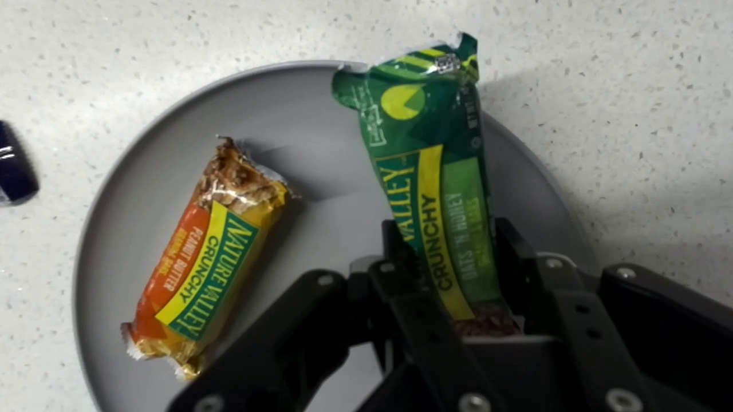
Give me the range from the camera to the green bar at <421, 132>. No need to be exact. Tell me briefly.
It's 13cm away.

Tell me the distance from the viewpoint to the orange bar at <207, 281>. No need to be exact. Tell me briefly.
19cm, roughly.

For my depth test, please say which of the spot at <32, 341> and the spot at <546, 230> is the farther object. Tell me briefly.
The spot at <32, 341> is deeper.

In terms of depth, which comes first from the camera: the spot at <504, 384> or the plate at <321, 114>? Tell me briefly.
Going with the spot at <504, 384>.

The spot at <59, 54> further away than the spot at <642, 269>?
Yes.

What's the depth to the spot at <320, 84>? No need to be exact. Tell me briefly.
Somewhere near 19cm.

